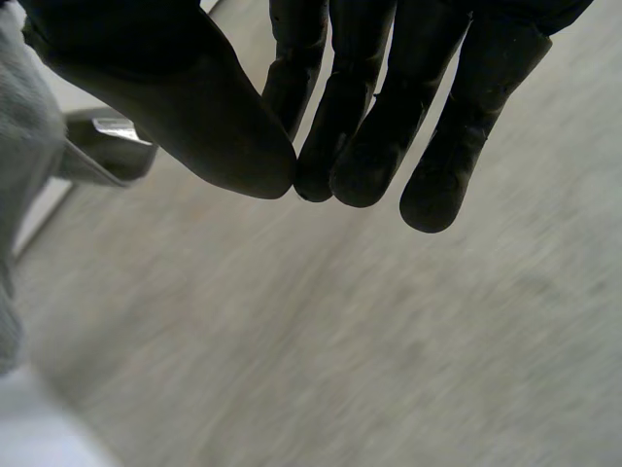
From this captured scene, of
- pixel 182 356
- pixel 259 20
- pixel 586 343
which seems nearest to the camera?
pixel 586 343

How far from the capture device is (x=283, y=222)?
67.7 centimetres

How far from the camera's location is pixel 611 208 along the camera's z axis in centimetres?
54.4

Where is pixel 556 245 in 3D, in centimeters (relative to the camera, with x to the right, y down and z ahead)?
(35.8, 2.2, 54.6)

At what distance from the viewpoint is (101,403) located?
641 mm

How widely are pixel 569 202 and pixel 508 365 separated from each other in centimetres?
25.7

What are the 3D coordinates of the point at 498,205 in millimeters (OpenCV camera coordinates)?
(294, -38, 589)

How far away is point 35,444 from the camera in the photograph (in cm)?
55.1

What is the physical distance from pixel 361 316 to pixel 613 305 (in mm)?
335

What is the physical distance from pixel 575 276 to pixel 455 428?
266 mm

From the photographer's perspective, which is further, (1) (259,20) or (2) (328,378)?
(1) (259,20)

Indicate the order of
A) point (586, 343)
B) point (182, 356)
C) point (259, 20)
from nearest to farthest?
1. point (586, 343)
2. point (182, 356)
3. point (259, 20)

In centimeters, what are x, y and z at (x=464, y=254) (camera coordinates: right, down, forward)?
(23.6, 3.6, 57.6)

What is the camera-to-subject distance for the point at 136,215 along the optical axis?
30.35 inches

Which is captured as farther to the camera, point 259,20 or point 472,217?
point 259,20

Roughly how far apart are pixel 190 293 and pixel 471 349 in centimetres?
46.0

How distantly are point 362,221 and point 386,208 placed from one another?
0.045 metres

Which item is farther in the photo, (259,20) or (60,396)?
(259,20)

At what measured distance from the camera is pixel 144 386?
2.076 feet

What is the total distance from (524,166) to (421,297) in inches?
10.43

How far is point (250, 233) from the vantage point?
2.249 ft

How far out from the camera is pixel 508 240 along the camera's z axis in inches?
22.29

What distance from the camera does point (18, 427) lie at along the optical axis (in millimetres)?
563
